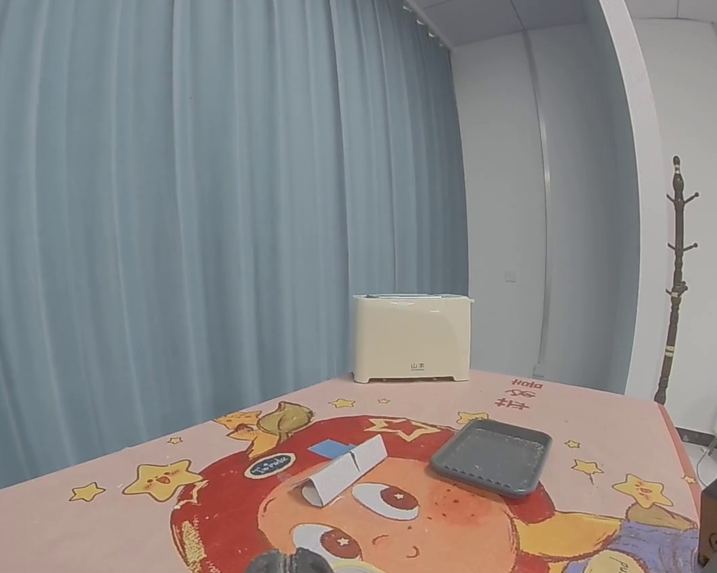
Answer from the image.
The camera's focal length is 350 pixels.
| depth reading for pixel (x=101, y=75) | 0.735 meters |
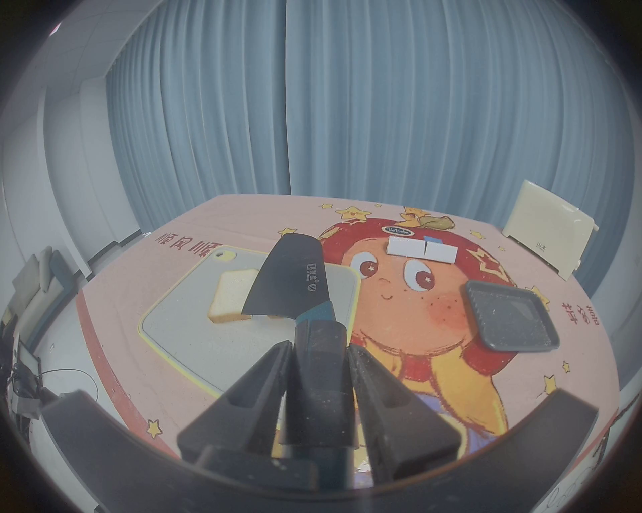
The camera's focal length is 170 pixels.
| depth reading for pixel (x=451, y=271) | 0.233 meters |
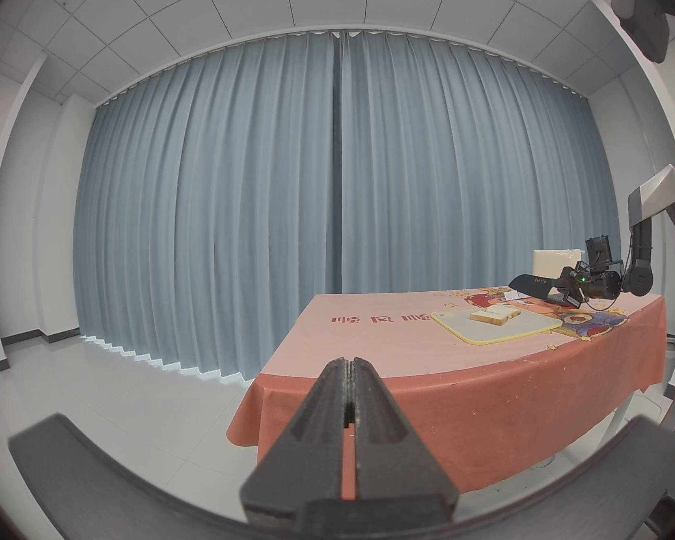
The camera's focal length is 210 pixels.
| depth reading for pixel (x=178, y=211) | 1.313 meters |
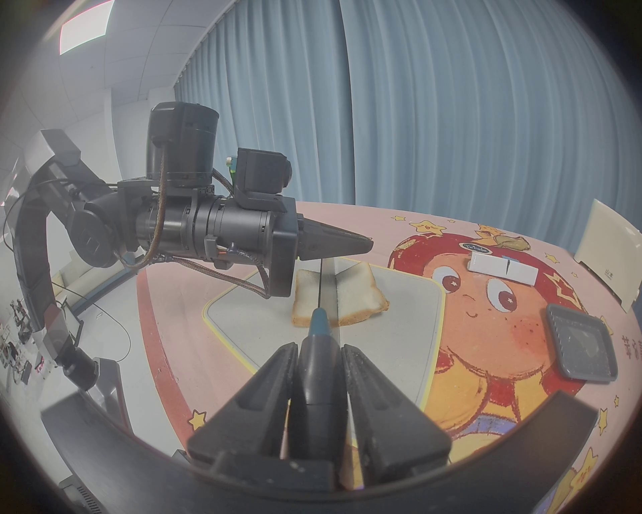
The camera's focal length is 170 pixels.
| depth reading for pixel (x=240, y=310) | 0.195 meters |
